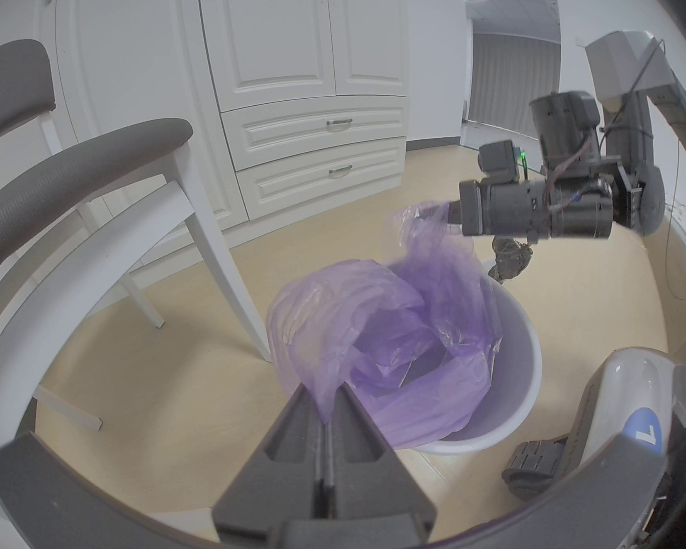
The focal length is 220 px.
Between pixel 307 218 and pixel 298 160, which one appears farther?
pixel 307 218

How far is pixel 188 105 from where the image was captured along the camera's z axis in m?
0.380

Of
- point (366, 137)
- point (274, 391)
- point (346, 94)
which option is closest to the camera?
point (274, 391)

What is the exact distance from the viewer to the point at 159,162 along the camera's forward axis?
0.142 meters

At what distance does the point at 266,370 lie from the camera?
405mm

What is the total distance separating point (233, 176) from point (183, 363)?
547 millimetres

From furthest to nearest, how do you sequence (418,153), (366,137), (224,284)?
(418,153) > (366,137) > (224,284)

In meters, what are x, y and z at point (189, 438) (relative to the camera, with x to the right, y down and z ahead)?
(-0.285, 0.320, 0.286)

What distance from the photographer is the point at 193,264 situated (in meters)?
0.658

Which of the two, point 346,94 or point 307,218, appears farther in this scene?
point 307,218

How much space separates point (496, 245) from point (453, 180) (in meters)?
0.879

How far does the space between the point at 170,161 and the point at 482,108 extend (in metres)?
6.963

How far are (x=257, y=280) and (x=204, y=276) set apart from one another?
20.3 centimetres

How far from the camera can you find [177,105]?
362mm

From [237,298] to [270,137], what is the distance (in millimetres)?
552

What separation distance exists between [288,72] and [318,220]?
53.6 cm

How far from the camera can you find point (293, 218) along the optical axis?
0.818 meters

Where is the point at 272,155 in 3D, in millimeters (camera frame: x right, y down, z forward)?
(-220, -384, 608)

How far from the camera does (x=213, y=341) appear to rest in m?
0.449

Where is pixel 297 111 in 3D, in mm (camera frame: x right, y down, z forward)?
(-134, -517, 564)

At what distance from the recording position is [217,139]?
48.1cm

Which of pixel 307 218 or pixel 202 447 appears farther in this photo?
pixel 307 218

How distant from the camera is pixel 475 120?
4.439 metres
